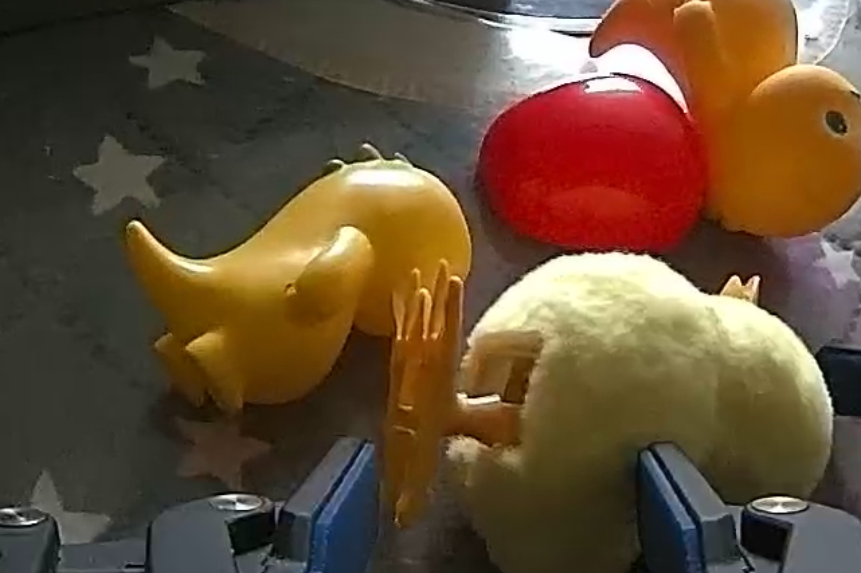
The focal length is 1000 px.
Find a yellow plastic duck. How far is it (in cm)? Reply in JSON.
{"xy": [304, 277], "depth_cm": 18.7}
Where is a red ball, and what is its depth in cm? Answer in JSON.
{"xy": [594, 176], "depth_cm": 24.2}
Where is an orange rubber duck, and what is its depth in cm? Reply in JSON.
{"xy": [759, 97], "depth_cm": 24.1}
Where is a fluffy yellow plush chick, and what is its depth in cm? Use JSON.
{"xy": [636, 418], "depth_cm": 14.9}
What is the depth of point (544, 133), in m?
0.245
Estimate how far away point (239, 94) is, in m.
0.255
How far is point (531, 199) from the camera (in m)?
0.243
